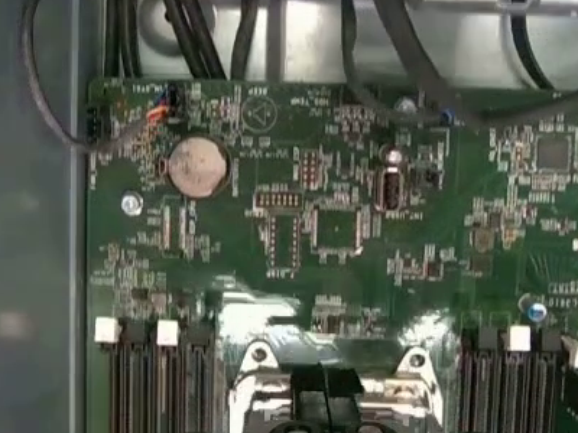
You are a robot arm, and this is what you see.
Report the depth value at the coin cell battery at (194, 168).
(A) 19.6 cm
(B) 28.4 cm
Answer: (A) 19.6 cm
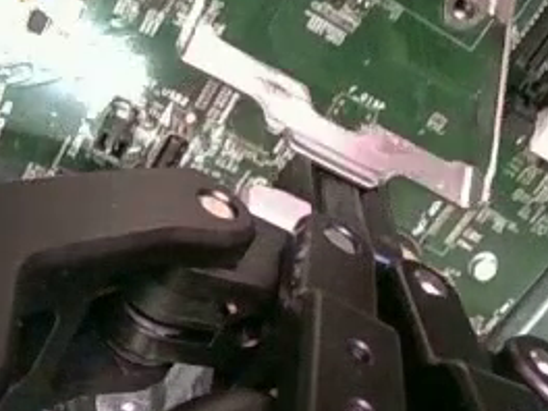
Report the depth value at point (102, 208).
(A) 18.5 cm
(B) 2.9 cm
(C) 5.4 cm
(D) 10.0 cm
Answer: (D) 10.0 cm
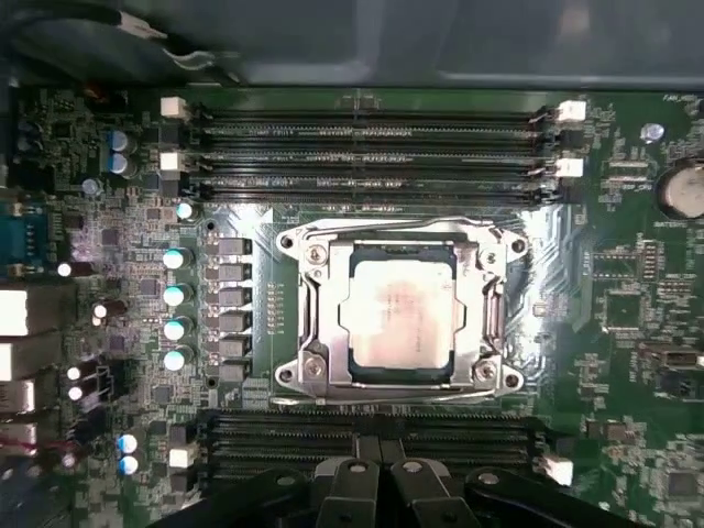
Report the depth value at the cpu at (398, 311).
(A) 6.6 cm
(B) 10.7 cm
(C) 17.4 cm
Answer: (C) 17.4 cm
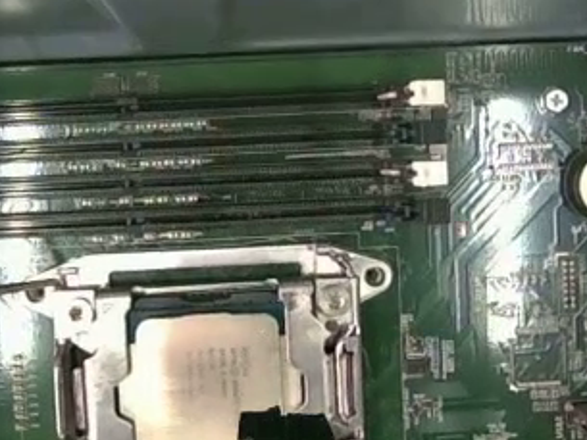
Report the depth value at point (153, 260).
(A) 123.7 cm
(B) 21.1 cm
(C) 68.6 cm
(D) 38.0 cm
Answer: (B) 21.1 cm
